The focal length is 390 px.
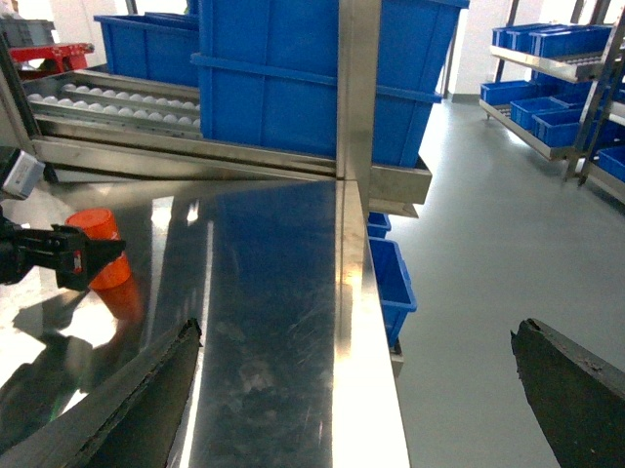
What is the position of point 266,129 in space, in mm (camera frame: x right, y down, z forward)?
(-111, -231, 792)

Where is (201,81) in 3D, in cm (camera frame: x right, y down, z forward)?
(-22.7, -30.8, 73.9)

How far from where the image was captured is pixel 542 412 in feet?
0.285

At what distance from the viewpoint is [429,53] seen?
0.699 m

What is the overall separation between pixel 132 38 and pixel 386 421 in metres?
1.247

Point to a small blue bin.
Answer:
[391,278]

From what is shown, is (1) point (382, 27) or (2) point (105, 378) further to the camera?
(1) point (382, 27)

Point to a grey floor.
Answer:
(488, 245)

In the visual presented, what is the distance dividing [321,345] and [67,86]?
112.4 centimetres

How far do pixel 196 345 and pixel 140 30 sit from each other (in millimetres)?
1284

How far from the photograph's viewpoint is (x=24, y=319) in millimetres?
399

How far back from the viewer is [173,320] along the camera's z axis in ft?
1.327

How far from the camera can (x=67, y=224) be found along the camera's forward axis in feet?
1.323

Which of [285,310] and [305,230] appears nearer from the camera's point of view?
[285,310]

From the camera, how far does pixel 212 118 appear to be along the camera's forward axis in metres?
0.791

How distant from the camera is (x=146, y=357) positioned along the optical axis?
8.5 centimetres

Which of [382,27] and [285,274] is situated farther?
[382,27]

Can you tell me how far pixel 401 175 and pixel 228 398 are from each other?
1.942 ft

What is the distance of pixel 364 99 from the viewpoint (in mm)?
664
